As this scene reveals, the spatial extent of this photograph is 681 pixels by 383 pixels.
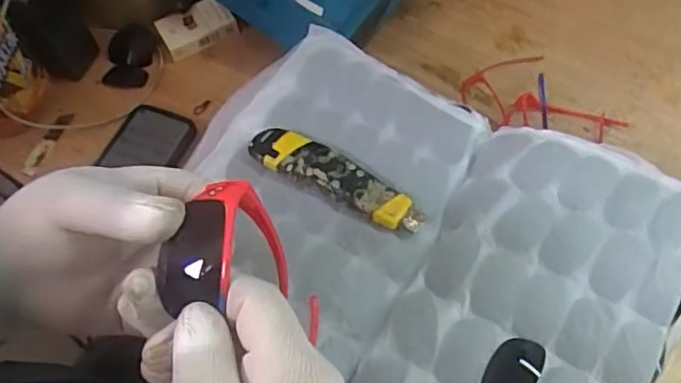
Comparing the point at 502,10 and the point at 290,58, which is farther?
the point at 502,10

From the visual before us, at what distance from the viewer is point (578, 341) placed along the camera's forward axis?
0.43 meters

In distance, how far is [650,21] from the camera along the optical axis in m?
0.72

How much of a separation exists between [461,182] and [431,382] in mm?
171

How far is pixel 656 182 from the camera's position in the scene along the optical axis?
0.48m

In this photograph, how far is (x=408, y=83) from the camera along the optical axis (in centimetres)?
55.5

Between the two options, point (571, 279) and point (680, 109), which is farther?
point (680, 109)

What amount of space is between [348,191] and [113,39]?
0.43m

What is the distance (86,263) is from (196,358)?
3.47 inches

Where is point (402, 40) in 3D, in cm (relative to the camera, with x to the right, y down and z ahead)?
(7.3, -17.8, 72.1)

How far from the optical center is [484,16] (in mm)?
752

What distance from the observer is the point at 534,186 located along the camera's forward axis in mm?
488

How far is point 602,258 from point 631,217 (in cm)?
4.3

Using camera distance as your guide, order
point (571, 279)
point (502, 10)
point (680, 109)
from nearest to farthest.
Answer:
1. point (571, 279)
2. point (680, 109)
3. point (502, 10)

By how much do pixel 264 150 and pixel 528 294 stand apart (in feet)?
0.78

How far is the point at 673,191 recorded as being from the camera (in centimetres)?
48.0

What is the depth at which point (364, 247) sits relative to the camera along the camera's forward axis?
0.49 metres

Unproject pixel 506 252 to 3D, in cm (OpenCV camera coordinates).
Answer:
(12.7, 4.6, 46.9)

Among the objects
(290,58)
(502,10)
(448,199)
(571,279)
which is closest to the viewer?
(571,279)

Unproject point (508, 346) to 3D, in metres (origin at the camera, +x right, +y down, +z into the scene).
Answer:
(0.122, 0.112, 0.443)

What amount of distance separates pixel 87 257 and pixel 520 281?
0.31 metres

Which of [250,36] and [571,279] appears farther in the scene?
[250,36]

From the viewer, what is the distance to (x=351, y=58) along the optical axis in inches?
22.16
